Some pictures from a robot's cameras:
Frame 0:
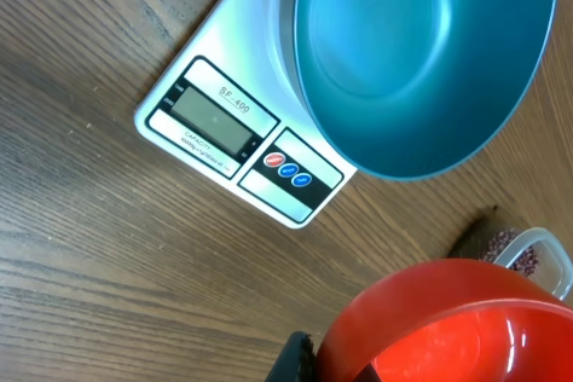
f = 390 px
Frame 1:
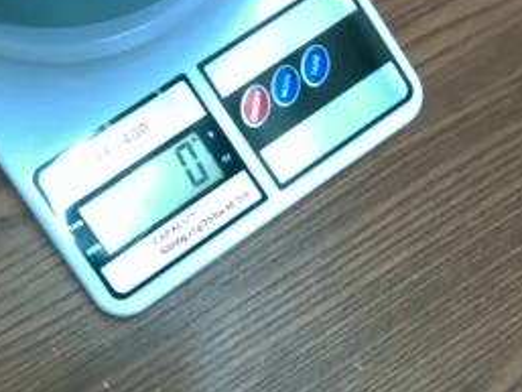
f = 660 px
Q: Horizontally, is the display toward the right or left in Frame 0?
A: left
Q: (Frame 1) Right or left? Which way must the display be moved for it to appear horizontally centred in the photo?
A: right
